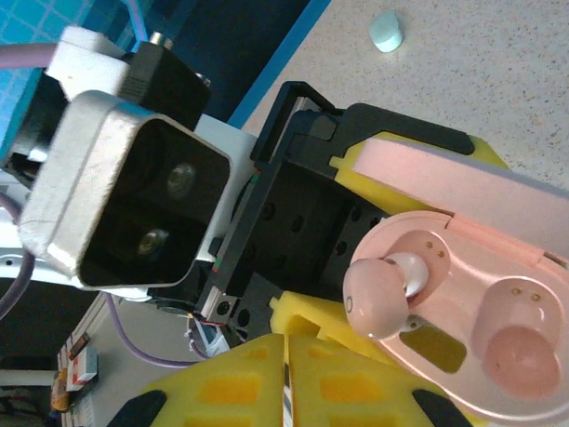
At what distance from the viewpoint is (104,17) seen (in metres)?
0.570

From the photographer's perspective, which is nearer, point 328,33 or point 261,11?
point 328,33

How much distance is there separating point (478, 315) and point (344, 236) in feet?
0.269

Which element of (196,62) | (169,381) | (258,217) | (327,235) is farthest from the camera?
(196,62)

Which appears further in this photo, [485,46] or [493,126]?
[485,46]

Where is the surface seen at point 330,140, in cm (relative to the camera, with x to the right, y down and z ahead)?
(1.6, -2.6, 13.0)

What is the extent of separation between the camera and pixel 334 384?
70mm

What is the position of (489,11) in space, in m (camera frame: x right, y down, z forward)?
(0.249, -0.245, 0.442)

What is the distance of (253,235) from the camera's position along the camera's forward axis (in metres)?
0.145

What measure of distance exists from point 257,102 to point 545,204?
26.55 inches

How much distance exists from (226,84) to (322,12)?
0.734ft

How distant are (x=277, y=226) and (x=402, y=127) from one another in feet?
0.201

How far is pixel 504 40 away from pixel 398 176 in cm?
43.0

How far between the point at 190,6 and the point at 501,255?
683 mm

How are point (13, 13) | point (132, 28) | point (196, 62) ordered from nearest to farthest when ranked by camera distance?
point (13, 13) → point (132, 28) → point (196, 62)

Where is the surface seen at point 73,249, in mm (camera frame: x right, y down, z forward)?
(-55, 10, 95)

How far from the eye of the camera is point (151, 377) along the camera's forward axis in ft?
2.102

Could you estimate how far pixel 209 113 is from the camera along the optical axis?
2.435 ft

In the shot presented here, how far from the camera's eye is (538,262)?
7.9 centimetres

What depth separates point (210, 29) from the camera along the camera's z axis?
65.7 cm

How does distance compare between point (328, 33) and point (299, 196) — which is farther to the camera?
point (328, 33)

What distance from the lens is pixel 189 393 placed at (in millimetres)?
62

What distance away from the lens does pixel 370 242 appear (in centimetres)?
10.9
